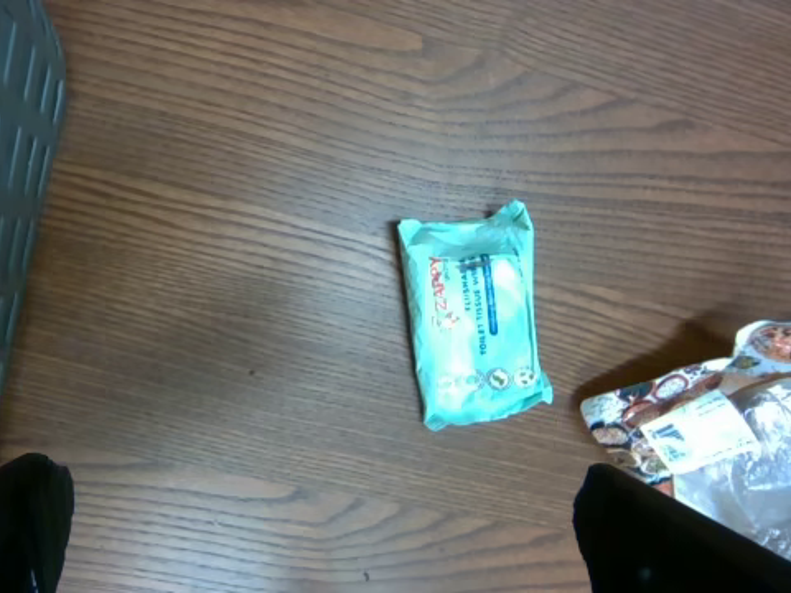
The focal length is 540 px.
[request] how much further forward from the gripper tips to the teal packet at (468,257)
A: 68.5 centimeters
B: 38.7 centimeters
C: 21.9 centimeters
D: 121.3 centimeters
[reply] C
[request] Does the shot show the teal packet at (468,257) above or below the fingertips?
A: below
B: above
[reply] B
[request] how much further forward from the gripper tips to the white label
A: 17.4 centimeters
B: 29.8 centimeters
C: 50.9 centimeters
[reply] A
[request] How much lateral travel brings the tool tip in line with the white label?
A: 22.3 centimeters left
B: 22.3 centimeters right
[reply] B
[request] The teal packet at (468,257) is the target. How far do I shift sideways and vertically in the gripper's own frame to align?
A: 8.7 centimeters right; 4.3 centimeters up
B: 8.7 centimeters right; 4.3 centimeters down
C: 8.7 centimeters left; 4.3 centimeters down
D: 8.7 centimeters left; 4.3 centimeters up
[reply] B
